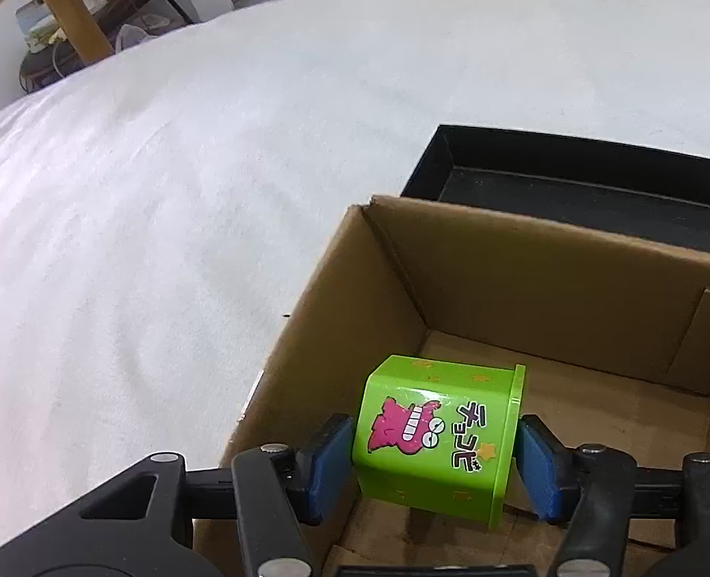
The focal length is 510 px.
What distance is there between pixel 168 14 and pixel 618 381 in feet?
6.08

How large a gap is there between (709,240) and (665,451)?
123 mm

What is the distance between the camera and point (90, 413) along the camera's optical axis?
12.20 inches

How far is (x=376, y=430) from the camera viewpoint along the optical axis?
0.13m

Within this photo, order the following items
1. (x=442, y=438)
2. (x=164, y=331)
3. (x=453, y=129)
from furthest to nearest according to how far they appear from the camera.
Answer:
(x=164, y=331)
(x=453, y=129)
(x=442, y=438)

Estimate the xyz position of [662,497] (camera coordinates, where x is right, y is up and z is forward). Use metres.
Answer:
(0.056, -0.039, 0.076)

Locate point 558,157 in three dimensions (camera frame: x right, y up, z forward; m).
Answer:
(0.113, 0.076, 0.266)

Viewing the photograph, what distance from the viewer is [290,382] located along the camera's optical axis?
0.17 metres

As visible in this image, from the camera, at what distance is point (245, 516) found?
72 mm

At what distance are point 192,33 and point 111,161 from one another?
0.892ft

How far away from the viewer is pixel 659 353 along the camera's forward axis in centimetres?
17.1

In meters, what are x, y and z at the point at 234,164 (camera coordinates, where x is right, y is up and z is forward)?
(-0.102, 0.102, 0.405)

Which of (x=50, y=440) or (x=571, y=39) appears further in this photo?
(x=571, y=39)

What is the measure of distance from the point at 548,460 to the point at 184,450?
228 millimetres

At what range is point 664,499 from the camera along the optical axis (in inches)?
2.98

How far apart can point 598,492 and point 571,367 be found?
0.484ft

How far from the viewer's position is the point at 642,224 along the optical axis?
0.794 feet

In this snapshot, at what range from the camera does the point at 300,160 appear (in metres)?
0.38

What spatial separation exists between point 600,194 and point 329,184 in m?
0.18

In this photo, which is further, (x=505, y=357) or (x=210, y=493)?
(x=505, y=357)

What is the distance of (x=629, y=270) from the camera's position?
0.14 meters

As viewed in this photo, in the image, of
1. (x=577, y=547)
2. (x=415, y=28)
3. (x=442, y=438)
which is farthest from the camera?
(x=415, y=28)

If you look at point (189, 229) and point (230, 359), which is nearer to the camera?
point (230, 359)
